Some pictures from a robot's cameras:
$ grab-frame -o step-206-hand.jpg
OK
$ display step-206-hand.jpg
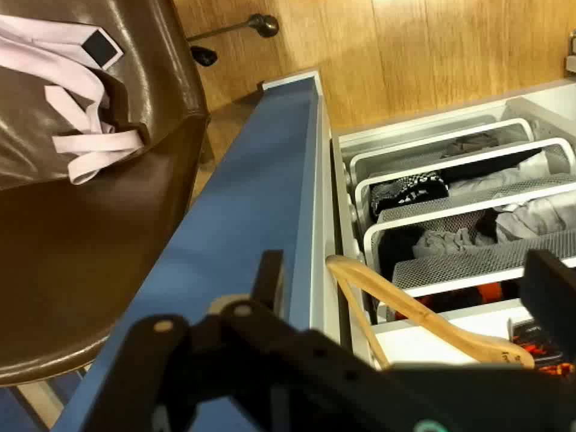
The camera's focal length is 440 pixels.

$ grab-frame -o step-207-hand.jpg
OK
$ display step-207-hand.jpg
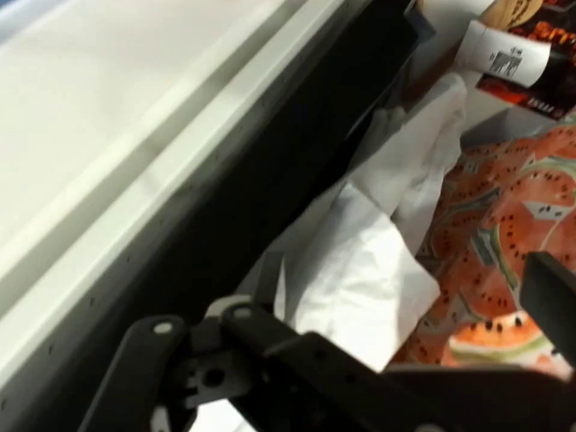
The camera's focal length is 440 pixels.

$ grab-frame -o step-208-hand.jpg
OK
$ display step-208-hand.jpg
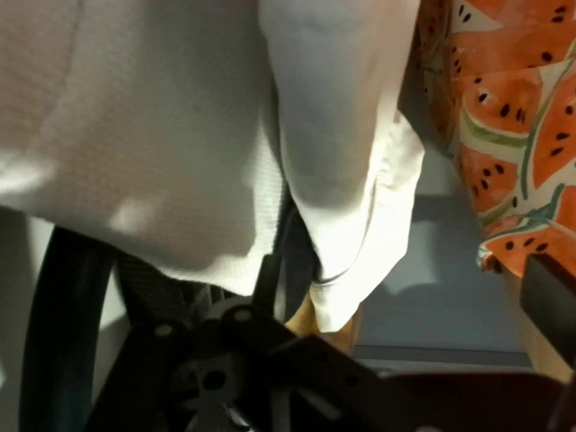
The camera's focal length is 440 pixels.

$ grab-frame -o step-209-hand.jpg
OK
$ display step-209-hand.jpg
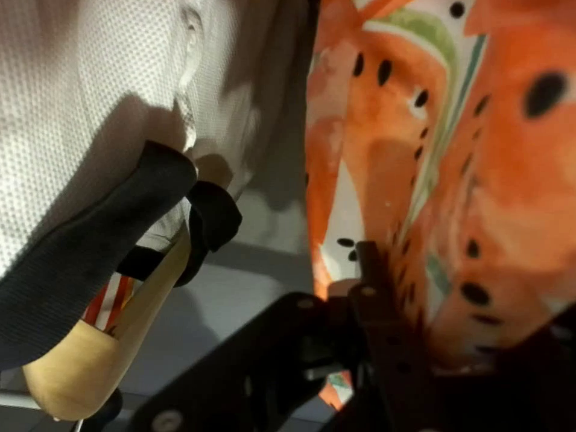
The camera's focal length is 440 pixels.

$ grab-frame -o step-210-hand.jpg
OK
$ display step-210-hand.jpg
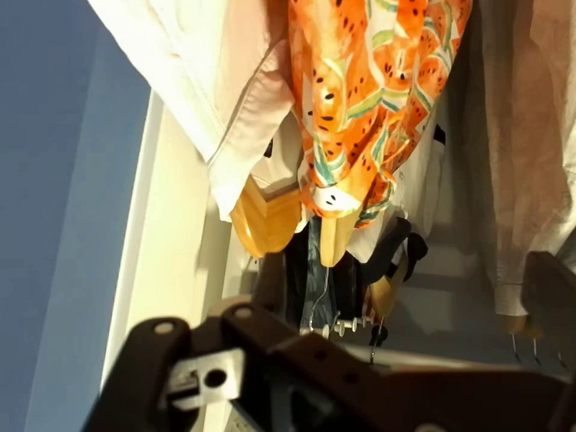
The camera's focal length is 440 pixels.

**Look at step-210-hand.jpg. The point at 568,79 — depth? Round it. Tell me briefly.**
Maybe 37cm.

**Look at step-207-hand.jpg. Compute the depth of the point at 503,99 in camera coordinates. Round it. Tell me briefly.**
68cm, roughly.

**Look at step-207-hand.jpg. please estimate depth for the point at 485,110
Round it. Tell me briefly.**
Depth: 72cm.

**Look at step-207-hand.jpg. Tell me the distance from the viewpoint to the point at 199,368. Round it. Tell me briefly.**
11cm from the camera.

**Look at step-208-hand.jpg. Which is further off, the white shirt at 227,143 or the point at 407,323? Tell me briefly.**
The point at 407,323, I'd say.

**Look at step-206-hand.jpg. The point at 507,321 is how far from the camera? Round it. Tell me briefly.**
I'd estimate 49cm.

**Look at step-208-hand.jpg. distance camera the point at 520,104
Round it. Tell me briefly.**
I'd say 25cm.

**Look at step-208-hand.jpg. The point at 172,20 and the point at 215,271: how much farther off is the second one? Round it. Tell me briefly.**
Looks like 5cm.

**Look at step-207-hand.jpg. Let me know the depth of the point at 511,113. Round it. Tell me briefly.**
Maybe 70cm.

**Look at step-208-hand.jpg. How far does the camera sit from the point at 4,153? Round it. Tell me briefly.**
8cm or so.

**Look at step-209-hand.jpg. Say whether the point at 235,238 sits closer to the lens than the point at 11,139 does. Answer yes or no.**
no

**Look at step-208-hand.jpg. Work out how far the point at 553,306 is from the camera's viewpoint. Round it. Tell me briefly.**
I'd estimate 13cm.

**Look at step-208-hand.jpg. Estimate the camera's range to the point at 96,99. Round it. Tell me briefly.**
It's roughly 10cm from the lens.

